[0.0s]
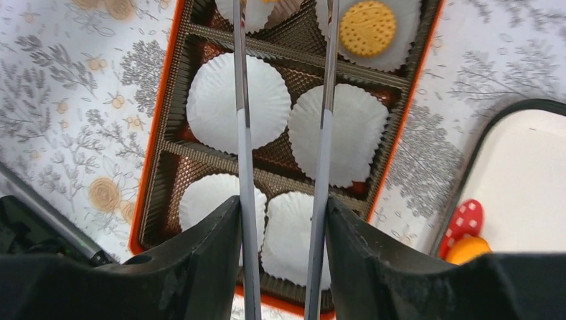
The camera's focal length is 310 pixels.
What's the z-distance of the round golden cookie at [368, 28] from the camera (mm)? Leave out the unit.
267

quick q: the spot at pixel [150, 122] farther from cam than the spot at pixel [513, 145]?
Yes.

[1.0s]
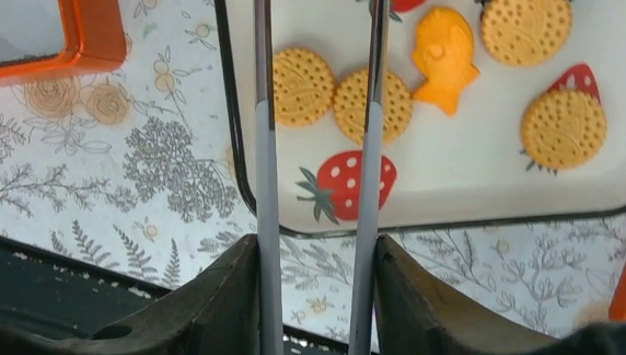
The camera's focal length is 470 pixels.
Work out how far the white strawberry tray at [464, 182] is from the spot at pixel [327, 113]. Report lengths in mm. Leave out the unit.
99

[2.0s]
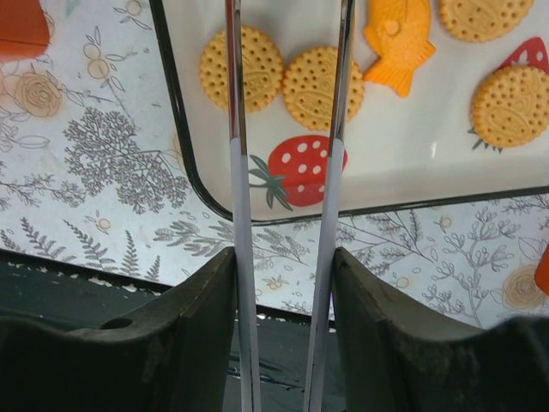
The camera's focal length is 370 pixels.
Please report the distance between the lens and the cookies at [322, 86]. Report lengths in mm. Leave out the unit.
215

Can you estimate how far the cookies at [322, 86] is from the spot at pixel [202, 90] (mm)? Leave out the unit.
73

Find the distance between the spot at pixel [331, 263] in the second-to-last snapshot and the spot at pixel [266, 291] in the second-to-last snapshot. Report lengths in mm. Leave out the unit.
196

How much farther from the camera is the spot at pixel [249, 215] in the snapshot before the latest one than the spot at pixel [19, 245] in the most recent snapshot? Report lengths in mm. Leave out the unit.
55

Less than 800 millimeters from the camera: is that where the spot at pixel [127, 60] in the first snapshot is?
Yes.

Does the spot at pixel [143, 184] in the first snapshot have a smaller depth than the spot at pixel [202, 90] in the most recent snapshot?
No.

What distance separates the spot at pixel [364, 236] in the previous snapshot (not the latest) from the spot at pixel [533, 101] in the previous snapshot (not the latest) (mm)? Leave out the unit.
207

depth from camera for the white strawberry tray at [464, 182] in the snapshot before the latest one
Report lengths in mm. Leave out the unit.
304

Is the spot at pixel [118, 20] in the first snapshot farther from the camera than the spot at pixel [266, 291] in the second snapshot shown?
Yes.

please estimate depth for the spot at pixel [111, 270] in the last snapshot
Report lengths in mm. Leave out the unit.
275

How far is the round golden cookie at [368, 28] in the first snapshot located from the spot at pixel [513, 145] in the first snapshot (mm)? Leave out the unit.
167

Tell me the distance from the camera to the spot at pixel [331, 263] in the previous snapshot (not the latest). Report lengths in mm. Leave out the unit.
324

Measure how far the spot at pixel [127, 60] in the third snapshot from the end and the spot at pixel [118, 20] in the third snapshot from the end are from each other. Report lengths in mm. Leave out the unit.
41

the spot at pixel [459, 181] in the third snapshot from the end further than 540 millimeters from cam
No.

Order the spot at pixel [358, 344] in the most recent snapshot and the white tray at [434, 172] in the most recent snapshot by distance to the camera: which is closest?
spot at pixel [358, 344] in the most recent snapshot

